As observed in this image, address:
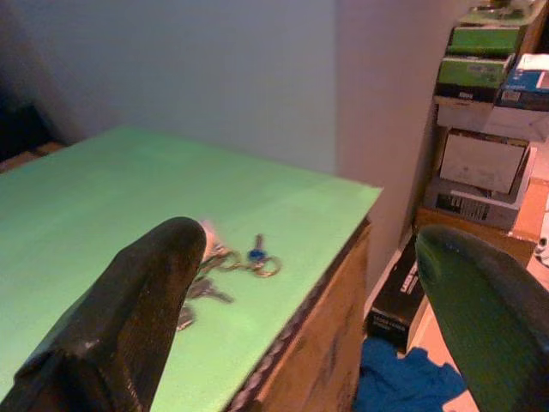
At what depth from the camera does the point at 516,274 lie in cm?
6.9

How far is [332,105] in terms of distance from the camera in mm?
430

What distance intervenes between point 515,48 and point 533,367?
3.044 feet

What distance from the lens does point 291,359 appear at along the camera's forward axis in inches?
13.66

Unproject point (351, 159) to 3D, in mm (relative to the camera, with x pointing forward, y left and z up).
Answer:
(513, -106, 66)

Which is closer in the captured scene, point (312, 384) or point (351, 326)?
point (312, 384)

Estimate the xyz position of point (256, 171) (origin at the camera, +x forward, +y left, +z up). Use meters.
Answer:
(0.527, 0.032, 0.050)

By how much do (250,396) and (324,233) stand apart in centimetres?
18.4

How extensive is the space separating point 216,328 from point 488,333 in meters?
0.27

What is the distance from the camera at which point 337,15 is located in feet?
1.22

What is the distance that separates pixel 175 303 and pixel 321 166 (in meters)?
0.42

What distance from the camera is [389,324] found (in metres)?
0.82

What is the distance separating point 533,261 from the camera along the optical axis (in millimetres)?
1018

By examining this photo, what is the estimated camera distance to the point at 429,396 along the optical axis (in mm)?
751

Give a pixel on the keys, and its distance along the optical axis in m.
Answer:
(226, 262), 0.374 m

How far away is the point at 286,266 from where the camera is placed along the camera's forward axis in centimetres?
36.5

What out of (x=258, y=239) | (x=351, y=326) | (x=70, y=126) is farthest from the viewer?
(x=70, y=126)

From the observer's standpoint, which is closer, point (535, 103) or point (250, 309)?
point (250, 309)
